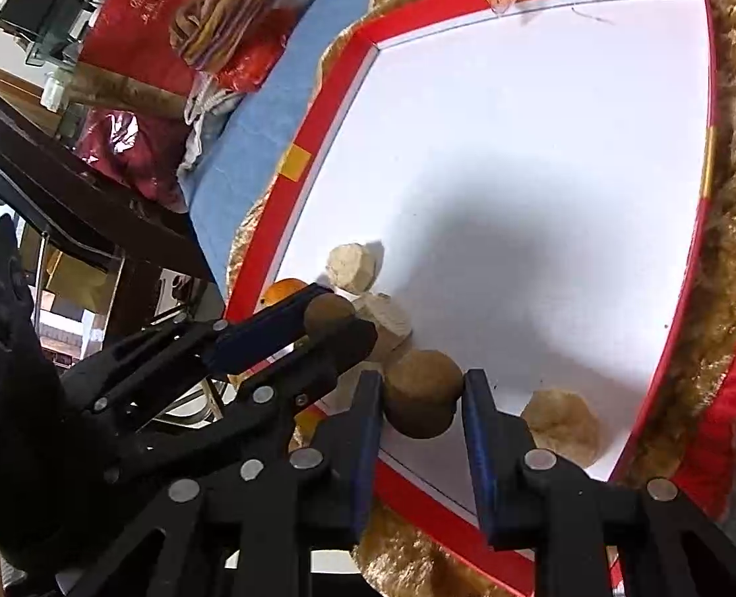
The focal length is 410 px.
| the spot at pixel (295, 180) depth | 0.284 meters. |
| the spot at pixel (363, 276) or the spot at pixel (112, 157) in front | The spot at pixel (363, 276). |
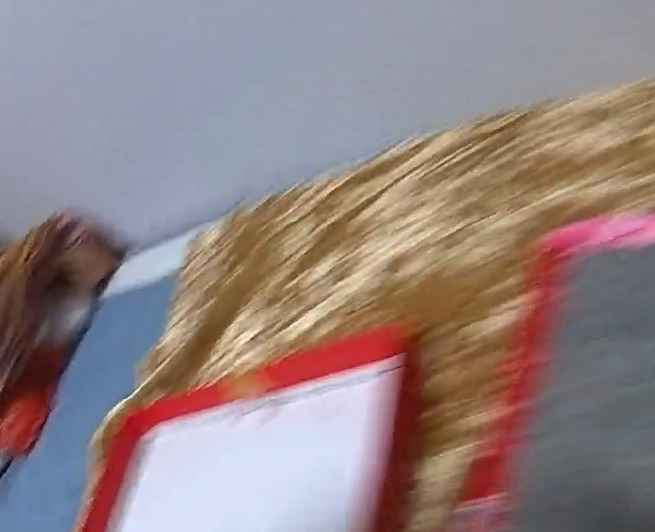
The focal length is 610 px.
| the spot at pixel (287, 277) depth | 0.427 meters. |
| the spot at pixel (31, 45) or the spot at pixel (238, 423) in front | The spot at pixel (238, 423). |
